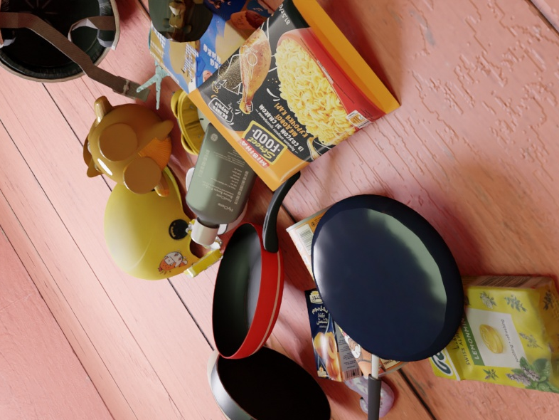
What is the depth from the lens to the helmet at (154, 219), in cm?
125.9
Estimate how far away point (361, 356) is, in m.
0.791
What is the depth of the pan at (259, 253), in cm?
95.1
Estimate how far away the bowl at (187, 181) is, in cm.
101.4
